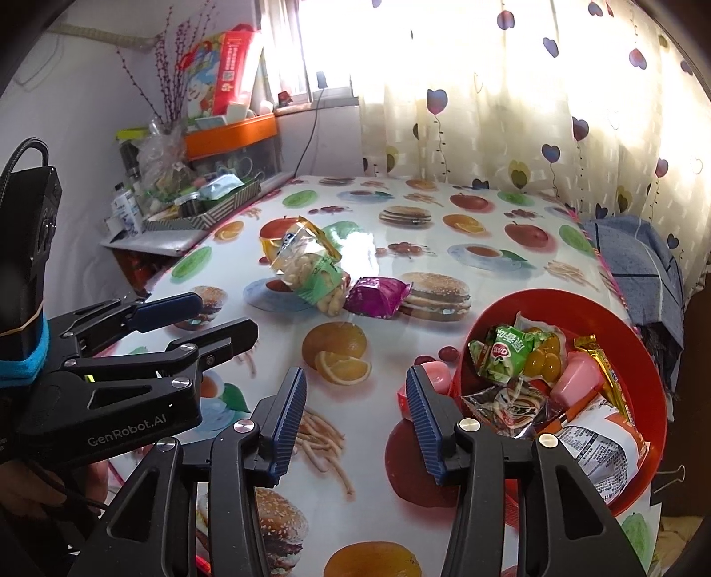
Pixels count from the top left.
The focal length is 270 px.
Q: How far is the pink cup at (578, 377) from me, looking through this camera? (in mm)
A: 161 mm
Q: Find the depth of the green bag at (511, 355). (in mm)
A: 169 mm
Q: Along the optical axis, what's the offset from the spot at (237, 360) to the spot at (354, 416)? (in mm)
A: -52 mm
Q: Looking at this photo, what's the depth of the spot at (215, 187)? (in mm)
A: 577 mm
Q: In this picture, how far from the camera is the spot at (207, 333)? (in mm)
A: 119 mm
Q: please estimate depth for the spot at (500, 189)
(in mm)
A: 555 mm
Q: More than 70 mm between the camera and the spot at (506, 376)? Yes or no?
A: yes
